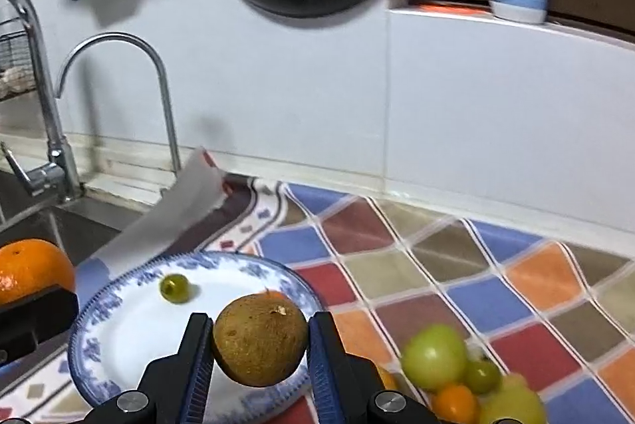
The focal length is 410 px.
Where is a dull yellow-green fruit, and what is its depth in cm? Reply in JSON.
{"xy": [259, 333], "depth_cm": 11.1}
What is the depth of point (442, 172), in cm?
40.6
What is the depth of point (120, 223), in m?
0.558
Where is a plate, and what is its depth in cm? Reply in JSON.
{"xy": [126, 325], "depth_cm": 34.5}
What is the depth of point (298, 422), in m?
0.255
